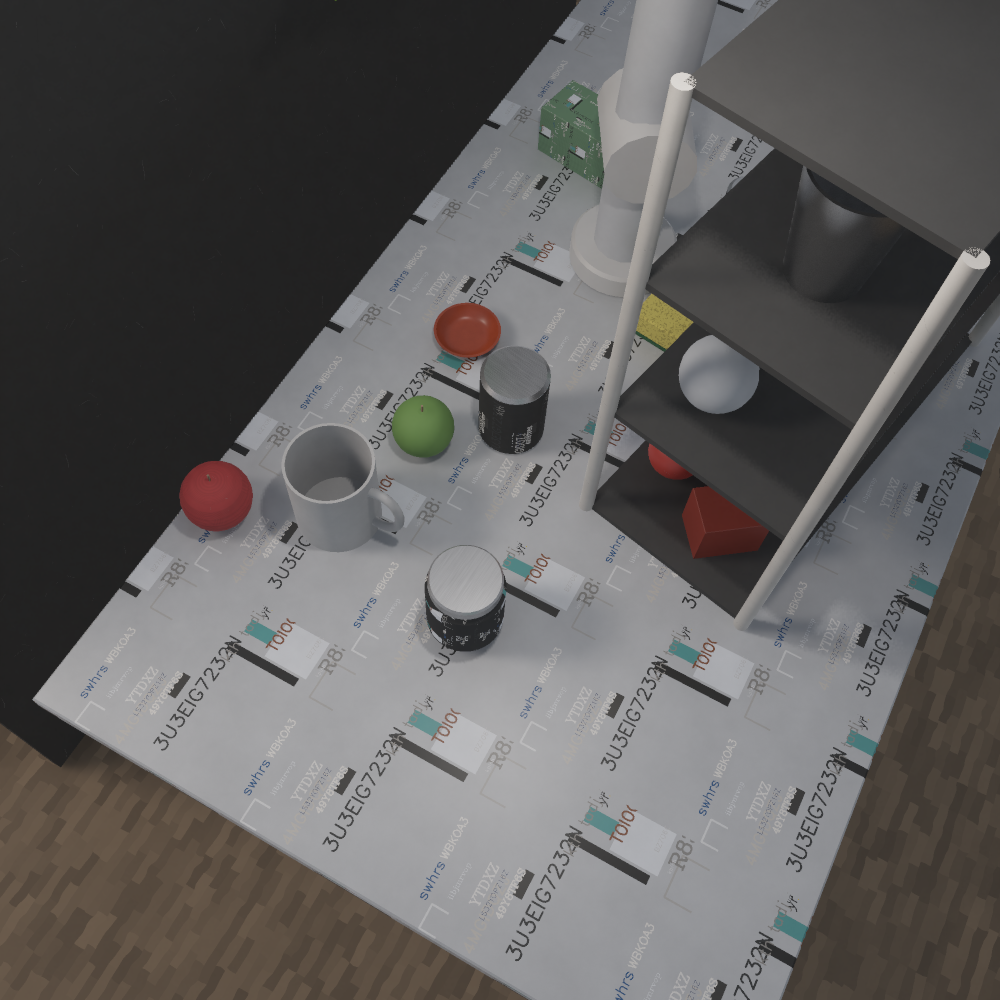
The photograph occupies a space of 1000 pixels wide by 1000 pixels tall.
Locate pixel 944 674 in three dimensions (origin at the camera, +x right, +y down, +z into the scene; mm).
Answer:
(811, 318, 1956)

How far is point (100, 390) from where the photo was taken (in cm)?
143.1

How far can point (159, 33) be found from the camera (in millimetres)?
1221

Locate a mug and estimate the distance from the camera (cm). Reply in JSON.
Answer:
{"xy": [335, 476], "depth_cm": 116.8}

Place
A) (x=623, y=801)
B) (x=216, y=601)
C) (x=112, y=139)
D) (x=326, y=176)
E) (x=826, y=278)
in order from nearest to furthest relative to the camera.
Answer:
1. (x=826, y=278)
2. (x=623, y=801)
3. (x=216, y=601)
4. (x=112, y=139)
5. (x=326, y=176)

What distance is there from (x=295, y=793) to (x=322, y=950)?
82.1cm

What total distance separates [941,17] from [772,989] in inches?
31.15

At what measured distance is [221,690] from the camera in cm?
105.9

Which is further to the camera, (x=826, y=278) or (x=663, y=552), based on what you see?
(x=663, y=552)

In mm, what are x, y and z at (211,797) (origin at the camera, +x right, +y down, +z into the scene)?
(-272, 280, 1010)

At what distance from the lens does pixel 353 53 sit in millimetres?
1629

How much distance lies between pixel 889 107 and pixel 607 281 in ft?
2.063

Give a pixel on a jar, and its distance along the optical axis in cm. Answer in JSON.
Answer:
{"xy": [465, 598], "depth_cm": 100.7}

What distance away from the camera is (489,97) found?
2199 millimetres

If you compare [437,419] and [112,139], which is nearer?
[437,419]

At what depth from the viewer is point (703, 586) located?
3.677ft

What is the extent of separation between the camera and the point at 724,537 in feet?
3.599

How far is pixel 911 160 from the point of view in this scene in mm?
641

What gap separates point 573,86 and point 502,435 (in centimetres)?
51.3
